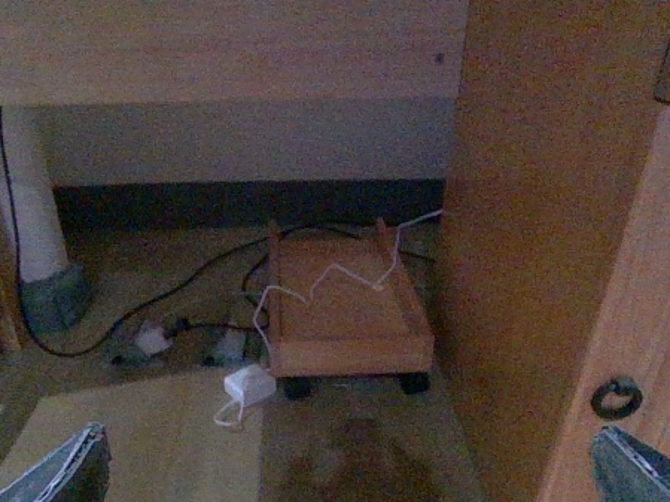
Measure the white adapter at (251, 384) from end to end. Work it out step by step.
True size ≈ 7.2 cm
Opposite edges: (230, 395), (270, 375)
Size in pixels = √((270 − 230)² + (395 − 375)²) = 45 px
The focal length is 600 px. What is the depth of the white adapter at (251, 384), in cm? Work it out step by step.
Distance from the camera = focal length × true size / size in pixels = 600 × 7.2 / 45 = 96.0 cm
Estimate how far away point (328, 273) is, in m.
1.19
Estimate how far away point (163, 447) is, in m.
0.87
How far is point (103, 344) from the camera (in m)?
1.11
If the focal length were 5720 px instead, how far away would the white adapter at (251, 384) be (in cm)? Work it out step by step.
Distance from the camera = focal length × true size / size in pixels = 5720 × 7.2 / 45 = 915.2 cm
